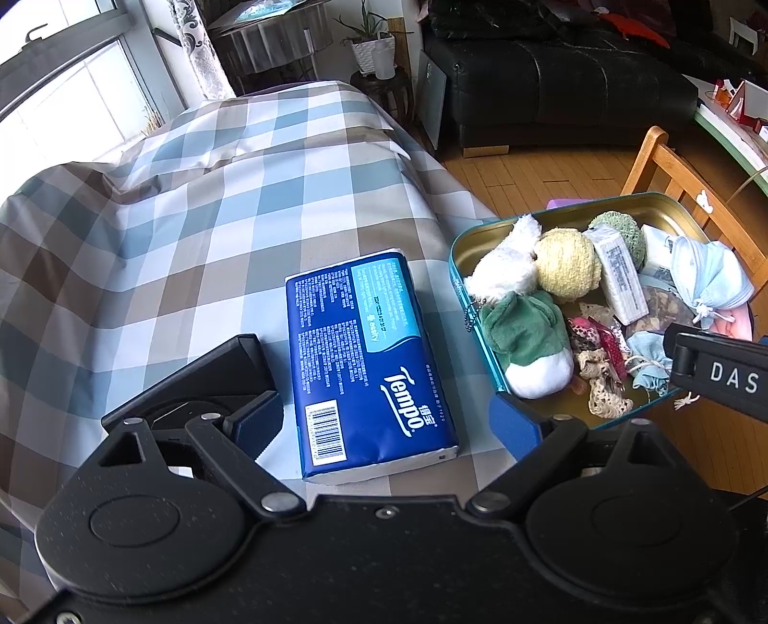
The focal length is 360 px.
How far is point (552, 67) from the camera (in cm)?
75.7
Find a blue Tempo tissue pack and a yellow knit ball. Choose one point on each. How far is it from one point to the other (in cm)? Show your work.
Blue Tempo tissue pack: pixel (370, 365), depth ≈ 22.2 cm
Yellow knit ball: pixel (567, 262), depth ≈ 23.0 cm
Gap across the image ≈ 15.4 cm
Depth gap = 23.0 - 22.2 = 0.8 cm
Total distance = sqrt(gap across the image^2 + depth gap^2) = sqrt(15.4^2 + 0.8^2) = 15.4 cm
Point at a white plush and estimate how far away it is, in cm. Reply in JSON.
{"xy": [504, 269], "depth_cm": 24.5}
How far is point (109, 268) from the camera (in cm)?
39.9
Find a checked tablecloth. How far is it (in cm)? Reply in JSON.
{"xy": [192, 231], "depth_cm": 42.2}
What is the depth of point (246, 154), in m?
0.493
